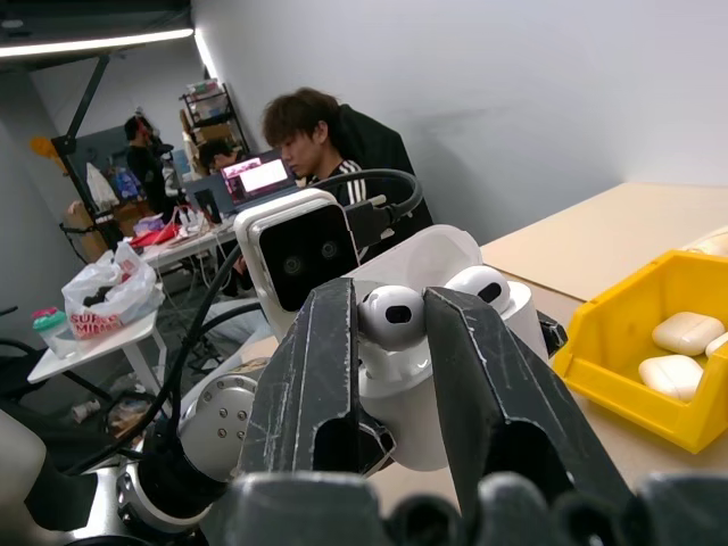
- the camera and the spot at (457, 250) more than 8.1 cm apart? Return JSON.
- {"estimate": true}
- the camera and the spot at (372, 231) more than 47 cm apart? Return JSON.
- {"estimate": false}
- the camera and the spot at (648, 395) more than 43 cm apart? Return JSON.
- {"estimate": false}
